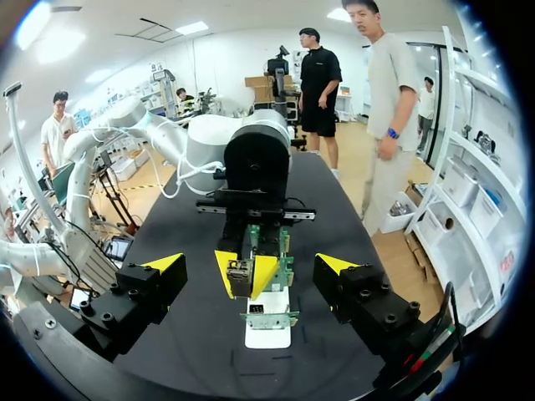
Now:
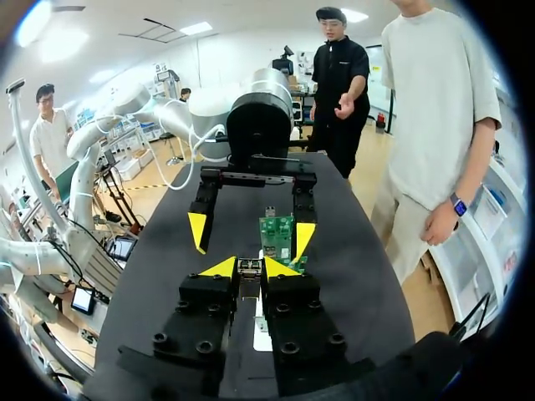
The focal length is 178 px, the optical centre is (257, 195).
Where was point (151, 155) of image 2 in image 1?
[147, 156]
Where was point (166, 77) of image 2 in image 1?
[162, 77]
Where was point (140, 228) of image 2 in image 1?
[136, 228]
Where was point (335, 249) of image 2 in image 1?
[327, 249]
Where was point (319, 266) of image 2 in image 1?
[311, 265]
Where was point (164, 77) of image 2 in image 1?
[160, 77]
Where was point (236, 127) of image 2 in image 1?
moved
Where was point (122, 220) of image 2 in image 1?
[118, 221]
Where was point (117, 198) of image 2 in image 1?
[113, 198]
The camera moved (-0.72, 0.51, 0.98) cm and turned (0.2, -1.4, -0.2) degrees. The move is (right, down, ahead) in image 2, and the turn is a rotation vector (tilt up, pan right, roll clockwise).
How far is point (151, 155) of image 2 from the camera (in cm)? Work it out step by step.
Match in image 1: (147, 156)
Lens distortion: too large to triangulate
Estimated depth ≈ 295.1 cm
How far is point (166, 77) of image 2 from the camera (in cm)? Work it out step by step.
Match in image 1: (162, 77)
Lens distortion: too large to triangulate
Estimated depth ≈ 293.4 cm
